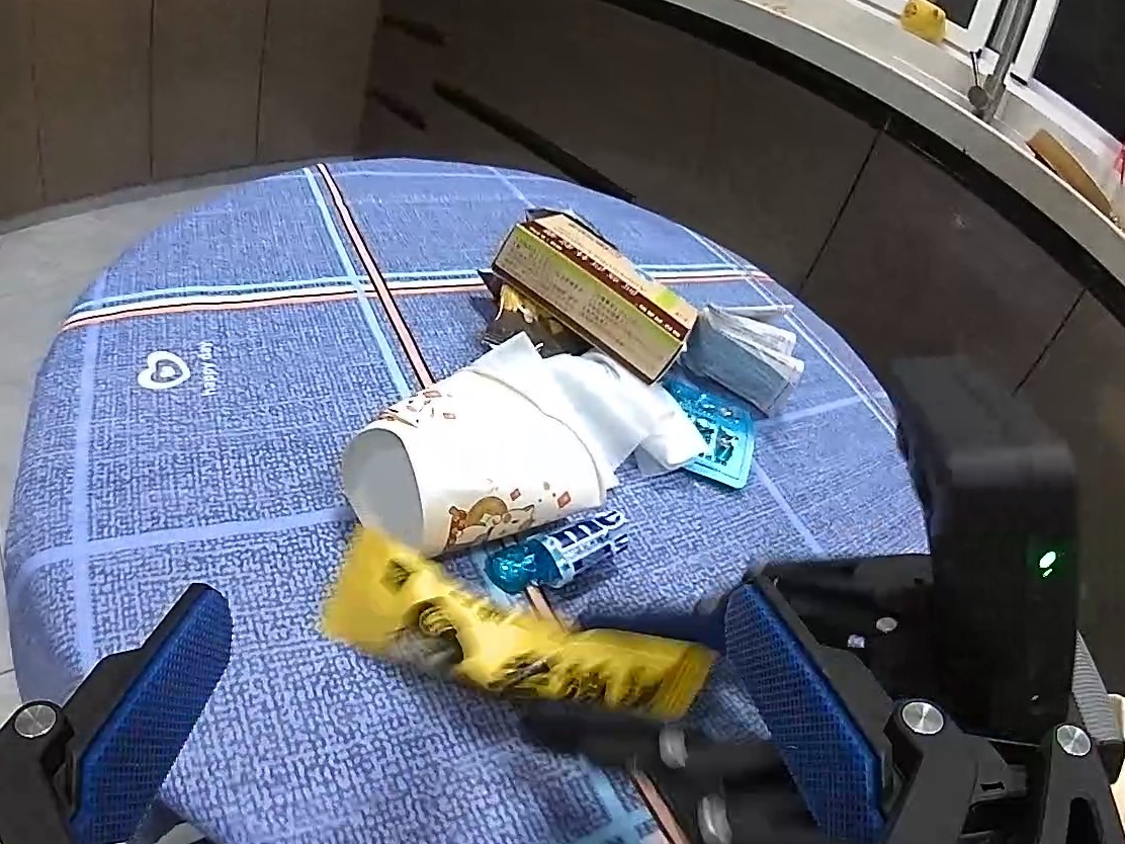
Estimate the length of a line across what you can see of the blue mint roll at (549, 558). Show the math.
Physical span ≈ 5.6 cm
Opposite edges: (494, 581), (624, 529)
Apparent span = √((624 - 494)² + (581 - 529)²) = 140 px
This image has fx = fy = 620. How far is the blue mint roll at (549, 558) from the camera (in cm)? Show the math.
Depth = focal length × physical span / apparent span = 620 × 5.6 / 140 = 24.8 cm
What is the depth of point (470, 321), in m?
0.357
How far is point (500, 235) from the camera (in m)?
0.441
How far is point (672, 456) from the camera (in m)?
0.289
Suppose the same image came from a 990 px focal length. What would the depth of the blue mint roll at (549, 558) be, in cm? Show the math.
Depth = focal length × physical span / apparent span = 990 × 5.6 / 140 = 39.6 cm
